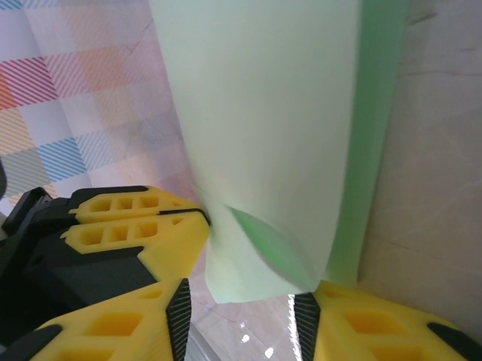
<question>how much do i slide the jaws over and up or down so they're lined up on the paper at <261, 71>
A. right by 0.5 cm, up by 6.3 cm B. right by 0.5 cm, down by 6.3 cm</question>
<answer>A</answer>
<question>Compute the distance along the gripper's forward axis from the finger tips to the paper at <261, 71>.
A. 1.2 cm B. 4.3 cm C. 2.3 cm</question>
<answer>C</answer>
